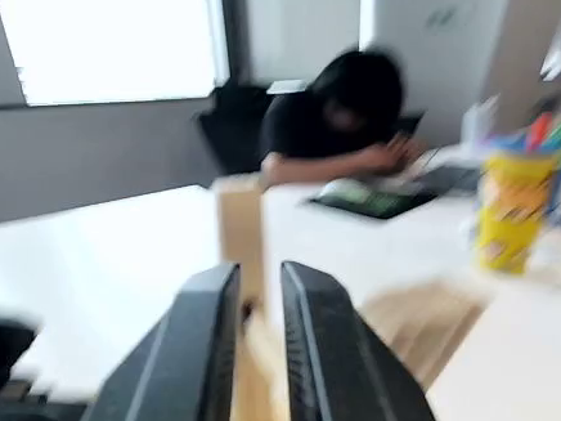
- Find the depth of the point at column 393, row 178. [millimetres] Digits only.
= 1214
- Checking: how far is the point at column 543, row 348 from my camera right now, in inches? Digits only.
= 18.1
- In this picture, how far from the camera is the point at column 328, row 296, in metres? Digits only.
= 0.076
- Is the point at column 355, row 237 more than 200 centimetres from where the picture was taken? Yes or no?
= no
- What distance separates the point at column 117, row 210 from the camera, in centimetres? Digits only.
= 94.5
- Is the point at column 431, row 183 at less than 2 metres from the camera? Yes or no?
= yes
